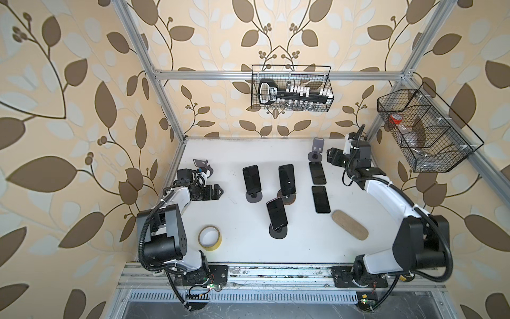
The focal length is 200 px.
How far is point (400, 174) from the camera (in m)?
0.99
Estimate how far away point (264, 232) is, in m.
0.86
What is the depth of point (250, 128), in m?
1.21
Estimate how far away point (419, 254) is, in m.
0.43
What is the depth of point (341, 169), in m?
1.08
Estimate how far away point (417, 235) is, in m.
0.43
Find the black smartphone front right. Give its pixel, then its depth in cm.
(318, 173), 105.8 cm
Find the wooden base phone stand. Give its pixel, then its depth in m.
(288, 200), 0.964 m
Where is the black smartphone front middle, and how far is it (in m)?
(276, 211), 0.789 m
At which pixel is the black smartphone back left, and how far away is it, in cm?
(253, 180), 91.1 cm
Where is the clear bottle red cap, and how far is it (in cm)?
(405, 132), 70.8 cm
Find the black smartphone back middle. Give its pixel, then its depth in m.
(285, 171), 0.880 m
